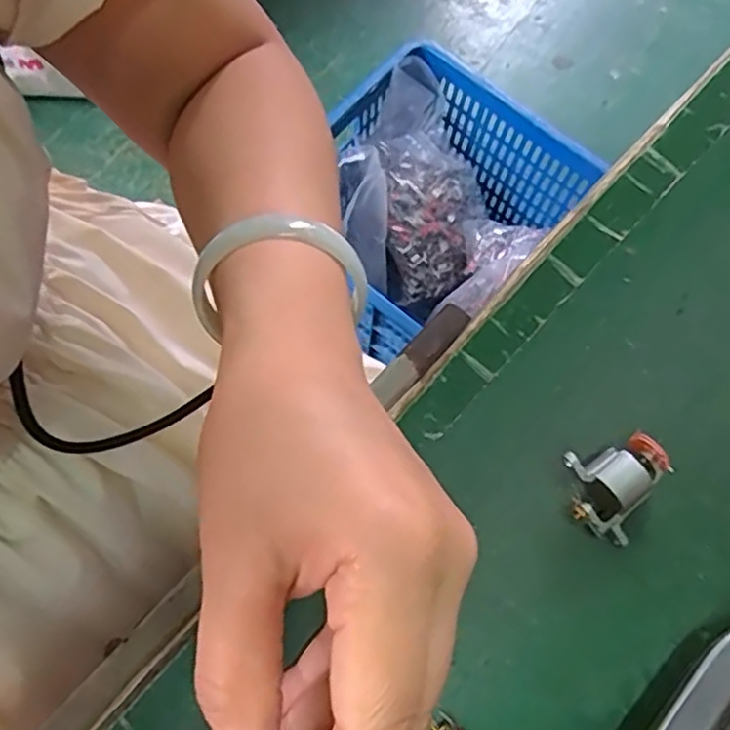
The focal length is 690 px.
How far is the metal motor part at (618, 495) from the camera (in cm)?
21.5
